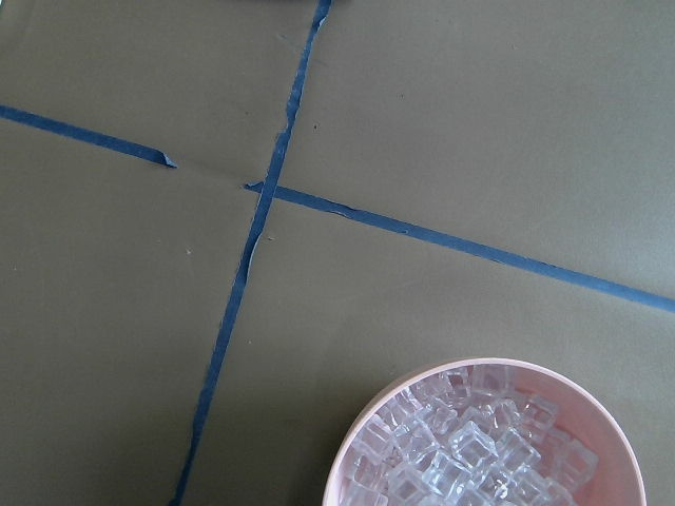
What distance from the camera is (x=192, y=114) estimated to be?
0.382 meters

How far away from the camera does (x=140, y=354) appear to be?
0.380 m

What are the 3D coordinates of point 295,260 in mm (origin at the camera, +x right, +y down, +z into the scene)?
(-34, 8, 387)

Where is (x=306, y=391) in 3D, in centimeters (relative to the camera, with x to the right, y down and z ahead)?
(-2.6, 11.1, 38.7)

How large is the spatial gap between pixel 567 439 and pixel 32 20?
51.0 centimetres

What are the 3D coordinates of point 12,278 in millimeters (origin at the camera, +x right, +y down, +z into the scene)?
(-252, 21, 375)

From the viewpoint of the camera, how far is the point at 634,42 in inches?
15.79

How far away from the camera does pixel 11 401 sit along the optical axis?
1.233 feet

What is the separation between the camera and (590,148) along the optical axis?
399 millimetres

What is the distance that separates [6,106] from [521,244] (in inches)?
16.50

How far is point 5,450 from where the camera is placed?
1.232ft

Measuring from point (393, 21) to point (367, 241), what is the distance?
17.8 cm

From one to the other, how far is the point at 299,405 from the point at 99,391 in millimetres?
155

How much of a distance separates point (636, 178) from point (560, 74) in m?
0.106

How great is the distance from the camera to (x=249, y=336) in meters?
0.385

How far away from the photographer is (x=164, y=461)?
1.252 feet

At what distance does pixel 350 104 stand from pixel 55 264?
0.262 m

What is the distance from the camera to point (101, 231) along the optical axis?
0.379m
